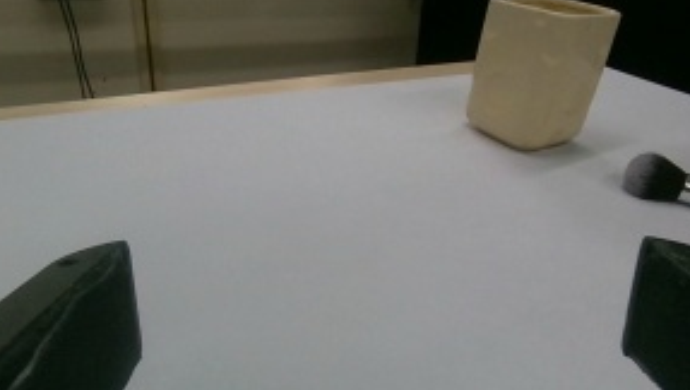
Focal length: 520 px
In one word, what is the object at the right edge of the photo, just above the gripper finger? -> Brush
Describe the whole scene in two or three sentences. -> A pale tabletop fills most of the view, with a cream-coloured cup standing toward the back right and a dark, fluffy brush head poking in at the right edge. Two dark gripper fingers reach in from the lower left and lower right. Behind the table are a beige background with thin dark cables on the left and a black area on the right.
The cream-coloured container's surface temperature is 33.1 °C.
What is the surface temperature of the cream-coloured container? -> 33.1 °C
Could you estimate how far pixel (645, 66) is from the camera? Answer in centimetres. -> 101.5 cm
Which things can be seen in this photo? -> A cream cup, a brush with dark bristles, a pale tabletop, two dark gripper fingers and some thin cables.
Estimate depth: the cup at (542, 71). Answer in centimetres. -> 40.2 cm
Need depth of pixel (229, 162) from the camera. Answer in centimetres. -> 37.3 cm
